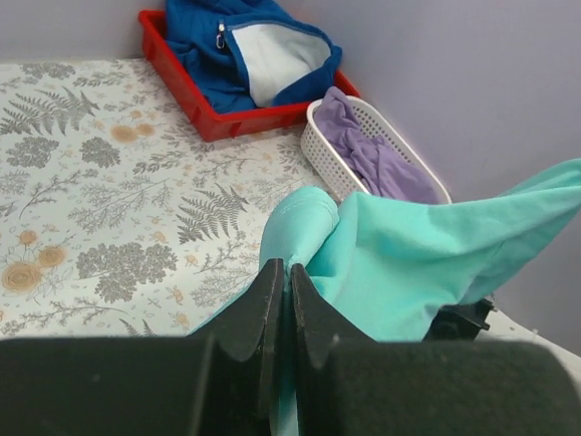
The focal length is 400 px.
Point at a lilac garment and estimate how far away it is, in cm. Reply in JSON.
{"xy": [388, 176], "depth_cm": 80.8}
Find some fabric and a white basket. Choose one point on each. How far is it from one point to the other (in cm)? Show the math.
Fabric: at (277, 60), depth: about 79.7 cm
White basket: at (341, 180), depth: about 77.3 cm
Offset in the image plane: about 27.6 cm
Depth offset = 79.7 - 77.3 = 2.4 cm
Straight-line distance = sqrt(offset in the image plane^2 + depth offset^2) = sqrt(27.6^2 + 2.4^2) = 27.7 cm
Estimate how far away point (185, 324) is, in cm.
52.9
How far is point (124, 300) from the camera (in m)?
0.510
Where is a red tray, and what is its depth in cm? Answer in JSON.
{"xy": [214, 126], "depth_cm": 69.2}
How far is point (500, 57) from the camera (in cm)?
73.3
